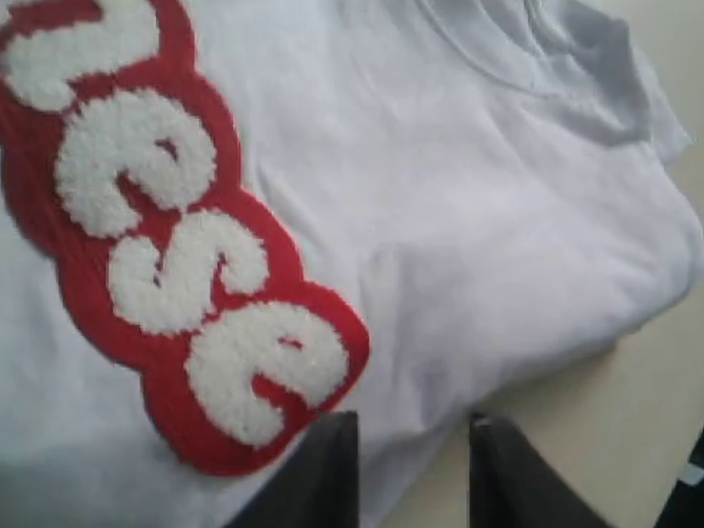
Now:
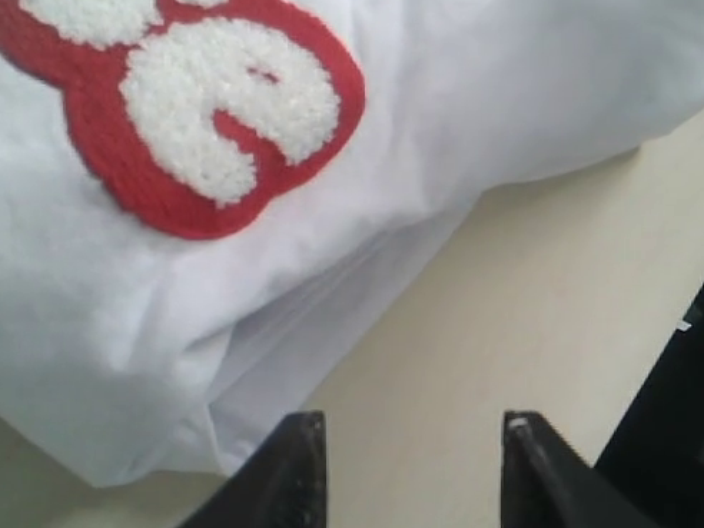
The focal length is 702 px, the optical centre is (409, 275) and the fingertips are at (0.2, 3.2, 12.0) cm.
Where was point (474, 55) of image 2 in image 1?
[457, 299]
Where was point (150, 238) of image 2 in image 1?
[201, 480]
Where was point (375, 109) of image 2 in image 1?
[378, 355]
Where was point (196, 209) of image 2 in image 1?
[237, 454]
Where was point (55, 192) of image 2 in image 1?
[133, 453]
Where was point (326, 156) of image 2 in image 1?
[338, 398]
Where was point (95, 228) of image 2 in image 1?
[160, 478]
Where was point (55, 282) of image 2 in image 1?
[128, 523]
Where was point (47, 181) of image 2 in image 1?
[128, 445]
